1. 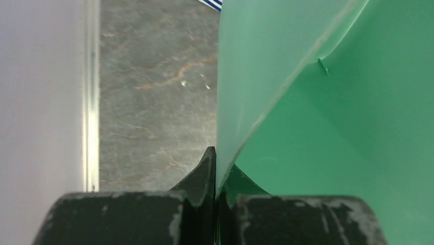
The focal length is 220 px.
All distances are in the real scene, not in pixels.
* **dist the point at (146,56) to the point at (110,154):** 22.0 cm.
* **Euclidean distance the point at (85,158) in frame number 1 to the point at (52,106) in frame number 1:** 12.7 cm.
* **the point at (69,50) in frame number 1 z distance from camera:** 45.0 cm.
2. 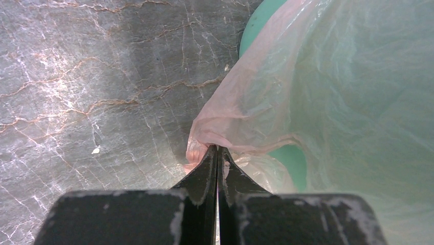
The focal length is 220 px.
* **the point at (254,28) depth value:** 15.9 cm.
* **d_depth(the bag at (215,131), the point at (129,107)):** 3.0 cm.
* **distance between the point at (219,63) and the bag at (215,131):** 5.2 cm.
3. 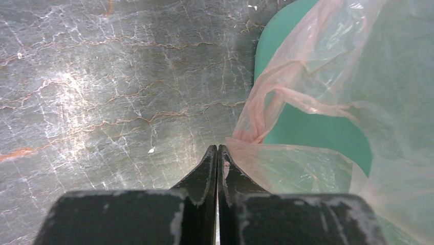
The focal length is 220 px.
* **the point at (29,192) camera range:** 15.9 cm.
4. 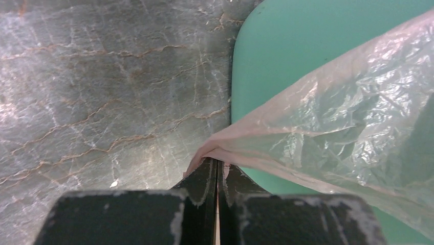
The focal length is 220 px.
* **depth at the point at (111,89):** 13.0 cm.
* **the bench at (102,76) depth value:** 12.5 cm.
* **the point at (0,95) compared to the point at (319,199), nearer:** The point at (319,199).
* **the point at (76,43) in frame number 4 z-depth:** 11.4 cm.
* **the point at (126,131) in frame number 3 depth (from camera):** 17.5 cm.
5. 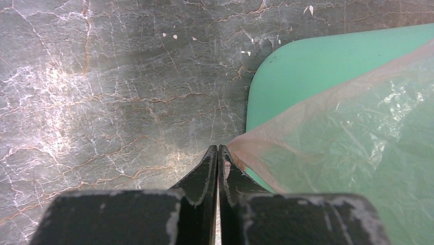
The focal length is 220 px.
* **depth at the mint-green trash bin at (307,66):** 13.3 cm.
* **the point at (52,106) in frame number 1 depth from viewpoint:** 43.6 cm.
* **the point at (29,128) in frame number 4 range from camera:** 11.3 cm.
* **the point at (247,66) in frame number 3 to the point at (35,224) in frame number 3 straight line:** 21.2 cm.
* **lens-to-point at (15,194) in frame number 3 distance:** 15.6 cm.
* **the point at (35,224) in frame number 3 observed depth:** 16.5 cm.
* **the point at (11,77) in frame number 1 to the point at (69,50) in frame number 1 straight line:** 11.7 cm.
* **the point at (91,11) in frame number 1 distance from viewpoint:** 43.9 cm.
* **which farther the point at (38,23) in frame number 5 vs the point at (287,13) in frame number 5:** The point at (287,13) in frame number 5.
